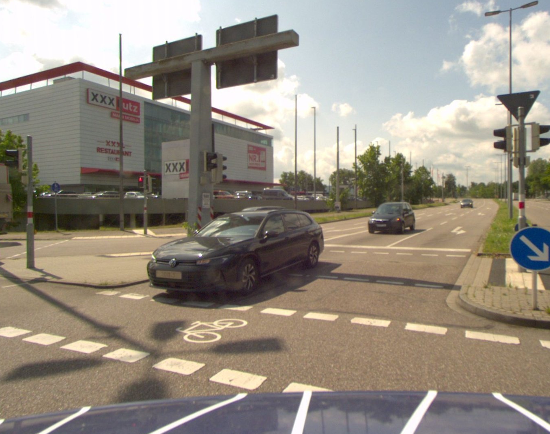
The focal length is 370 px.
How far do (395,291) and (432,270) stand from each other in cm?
283

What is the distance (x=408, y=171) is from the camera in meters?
68.6

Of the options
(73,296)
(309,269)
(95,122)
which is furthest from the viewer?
(95,122)

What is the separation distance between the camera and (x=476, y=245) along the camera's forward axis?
49.3 ft

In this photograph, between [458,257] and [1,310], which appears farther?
[458,257]

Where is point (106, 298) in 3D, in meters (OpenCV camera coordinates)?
(-3.21, 1.57, 7.58)

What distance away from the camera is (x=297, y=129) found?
3430 cm

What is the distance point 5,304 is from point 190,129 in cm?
584

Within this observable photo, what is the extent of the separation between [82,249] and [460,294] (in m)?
14.5

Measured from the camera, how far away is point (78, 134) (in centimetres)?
7827

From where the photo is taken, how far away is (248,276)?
6632 mm

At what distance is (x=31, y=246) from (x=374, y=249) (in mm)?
15043

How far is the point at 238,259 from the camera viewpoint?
6.28m

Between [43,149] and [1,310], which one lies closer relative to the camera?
[1,310]

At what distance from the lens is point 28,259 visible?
1345cm

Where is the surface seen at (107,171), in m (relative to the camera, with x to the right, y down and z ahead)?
(-32.78, -9.17, 77.12)

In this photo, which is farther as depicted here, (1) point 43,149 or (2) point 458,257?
(1) point 43,149

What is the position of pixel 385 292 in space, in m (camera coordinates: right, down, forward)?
(2.47, 1.65, 7.92)

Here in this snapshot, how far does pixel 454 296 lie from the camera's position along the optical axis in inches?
291

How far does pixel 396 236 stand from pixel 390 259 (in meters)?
5.28

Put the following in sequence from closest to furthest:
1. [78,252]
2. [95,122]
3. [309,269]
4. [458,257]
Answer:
[309,269] < [458,257] < [78,252] < [95,122]

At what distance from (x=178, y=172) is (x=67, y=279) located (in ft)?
62.7

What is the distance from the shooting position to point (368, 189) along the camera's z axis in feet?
189
